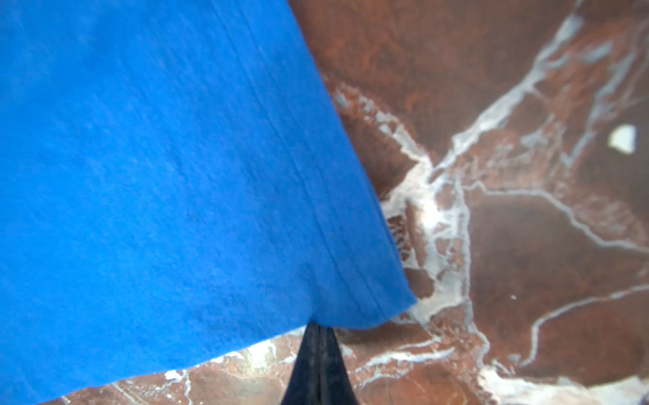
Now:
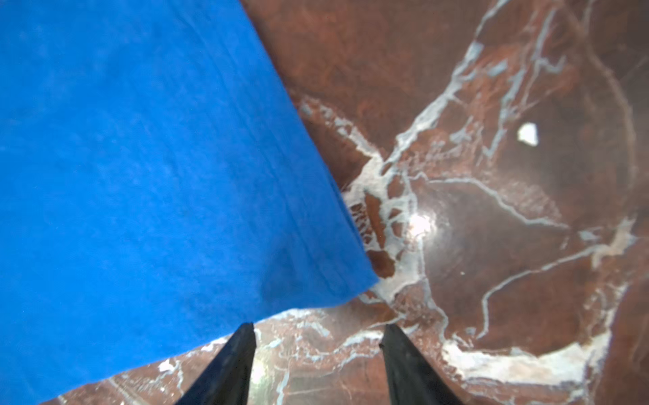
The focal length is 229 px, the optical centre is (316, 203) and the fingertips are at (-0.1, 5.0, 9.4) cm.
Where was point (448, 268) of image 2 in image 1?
[497, 290]
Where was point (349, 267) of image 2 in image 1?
[384, 288]
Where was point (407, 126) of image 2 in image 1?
[468, 124]
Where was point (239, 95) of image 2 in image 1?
[260, 78]
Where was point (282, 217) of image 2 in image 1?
[308, 227]
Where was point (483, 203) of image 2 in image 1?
[551, 220]
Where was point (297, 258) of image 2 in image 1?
[324, 274]
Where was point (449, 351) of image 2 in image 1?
[486, 376]
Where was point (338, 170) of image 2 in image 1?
[376, 175]
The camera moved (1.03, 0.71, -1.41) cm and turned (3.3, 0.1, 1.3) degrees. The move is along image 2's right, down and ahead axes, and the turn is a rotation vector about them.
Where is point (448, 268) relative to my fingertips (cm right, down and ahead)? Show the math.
Match in image 1: (497, 290)
Lens distortion: small
Corrected for the turn = (497, 290) rotated by (-3.3, -0.1, -1.3) degrees = (503, 301)
Disparity in x = 503 - 448 = 55 px
Pixels from centre = 503 - 316 = 187 px
Depth = (focal length · move right - pixels from centre · move ahead) / disparity = (229 · 1.03 - 187 · (-1.41)) / 55 = (235.87 - (-263.67)) / 55 = 499.54 / 55 = 9.1 cm
Right of the camera ≈ 5.3 cm
Down from the camera ≈ 2.4 cm
Offset = (right, down, depth) - fingertips = (5.3, 2.4, 9.1) - (-0.1, 5.0, 9.4) = (5.4, -2.6, -0.3) cm
Would the fingertips close on that exact spot? no
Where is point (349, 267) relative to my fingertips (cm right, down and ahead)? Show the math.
Match in image 1: (384, 288)
Lens distortion: small
Corrected for the turn = (384, 288) rotated by (-3.3, -0.1, -1.3) degrees = (387, 302)
Disparity in x = 387 - 349 = 38 px
Pixels from centre = 387 - 316 = 71 px
Depth = (focal length · move right - pixels from centre · move ahead) / disparity = (229 · 1.03 - 71 · (-1.41)) / 38 = (235.87 - (-100.11)) / 38 = 335.98 / 38 = 8.8 cm
Right of the camera ≈ 1.3 cm
Down from the camera ≈ 2.3 cm
Offset = (right, down, depth) - fingertips = (1.3, 2.3, 8.8) - (-0.1, 5.0, 9.4) = (1.4, -2.7, -0.6) cm
Would the fingertips close on that exact spot? no
